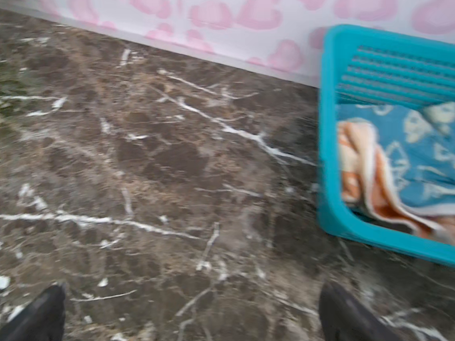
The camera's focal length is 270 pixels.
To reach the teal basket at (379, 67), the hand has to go right.
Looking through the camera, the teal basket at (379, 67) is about 36.4 centimeters away.
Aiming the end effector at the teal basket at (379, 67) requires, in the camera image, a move up.
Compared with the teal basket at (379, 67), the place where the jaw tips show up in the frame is lower.
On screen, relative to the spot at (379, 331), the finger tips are higher.
